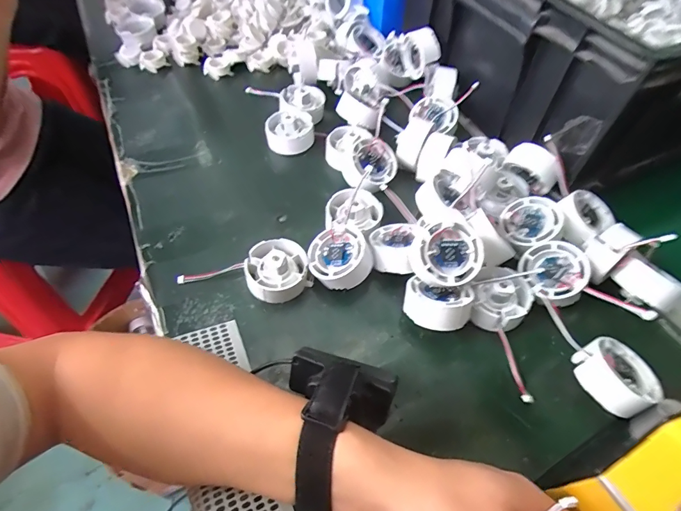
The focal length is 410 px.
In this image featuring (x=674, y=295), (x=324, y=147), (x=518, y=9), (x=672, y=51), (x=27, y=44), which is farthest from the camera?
(x=27, y=44)

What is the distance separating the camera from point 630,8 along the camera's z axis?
1.909ft

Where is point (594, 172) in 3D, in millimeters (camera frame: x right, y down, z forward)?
(283, -92, 454)

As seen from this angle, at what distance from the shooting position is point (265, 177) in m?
0.448

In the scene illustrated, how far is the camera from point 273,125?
19.16 inches

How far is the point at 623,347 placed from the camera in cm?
32.0

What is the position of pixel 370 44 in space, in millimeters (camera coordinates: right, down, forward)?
(43, -295, 570)

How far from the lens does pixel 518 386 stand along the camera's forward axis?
0.317 metres

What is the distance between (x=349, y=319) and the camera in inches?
14.10

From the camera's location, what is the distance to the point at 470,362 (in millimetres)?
335

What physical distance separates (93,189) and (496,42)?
0.680m

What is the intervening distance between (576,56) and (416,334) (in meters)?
0.279

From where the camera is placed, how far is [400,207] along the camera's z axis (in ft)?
1.350

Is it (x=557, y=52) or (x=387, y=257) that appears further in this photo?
(x=557, y=52)

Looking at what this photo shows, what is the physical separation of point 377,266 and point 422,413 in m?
0.126

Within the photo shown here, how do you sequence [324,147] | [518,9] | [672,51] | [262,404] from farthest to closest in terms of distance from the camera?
[324,147]
[518,9]
[672,51]
[262,404]

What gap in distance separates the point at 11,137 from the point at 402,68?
1.963 ft

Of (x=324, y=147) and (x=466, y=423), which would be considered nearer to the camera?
(x=466, y=423)

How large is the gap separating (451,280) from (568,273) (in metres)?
0.112

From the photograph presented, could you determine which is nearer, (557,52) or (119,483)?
(557,52)

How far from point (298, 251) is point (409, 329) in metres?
0.123

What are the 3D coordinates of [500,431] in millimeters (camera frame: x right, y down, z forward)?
(119, 131, 303)

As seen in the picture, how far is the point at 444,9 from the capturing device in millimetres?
493
